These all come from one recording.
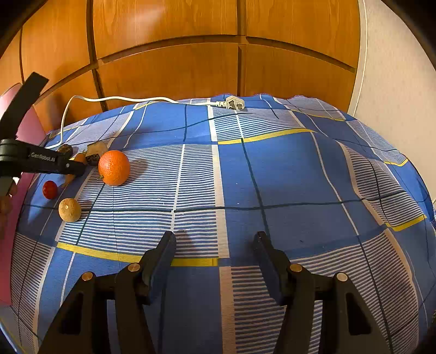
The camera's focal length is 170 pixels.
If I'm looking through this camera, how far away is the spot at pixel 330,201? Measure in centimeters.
I'd say 14.5 cm.
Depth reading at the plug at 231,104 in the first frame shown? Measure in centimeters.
I'd say 28.0 cm.
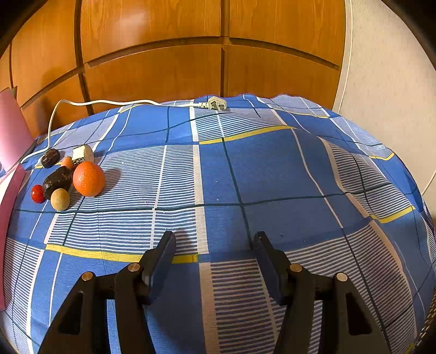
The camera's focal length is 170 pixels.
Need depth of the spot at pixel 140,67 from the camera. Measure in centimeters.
Around 30.1 cm.
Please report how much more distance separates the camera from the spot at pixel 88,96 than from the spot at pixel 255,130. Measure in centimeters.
About 10.2 cm.
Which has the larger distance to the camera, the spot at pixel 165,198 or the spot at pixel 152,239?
My answer is the spot at pixel 165,198.
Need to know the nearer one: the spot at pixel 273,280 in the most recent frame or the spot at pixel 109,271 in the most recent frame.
Closer: the spot at pixel 273,280 in the most recent frame
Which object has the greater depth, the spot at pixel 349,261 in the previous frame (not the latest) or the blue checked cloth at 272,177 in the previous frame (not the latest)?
The blue checked cloth at 272,177 in the previous frame (not the latest) sits farther back.
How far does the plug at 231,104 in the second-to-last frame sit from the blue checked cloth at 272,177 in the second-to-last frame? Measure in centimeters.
Around 18.5 cm.
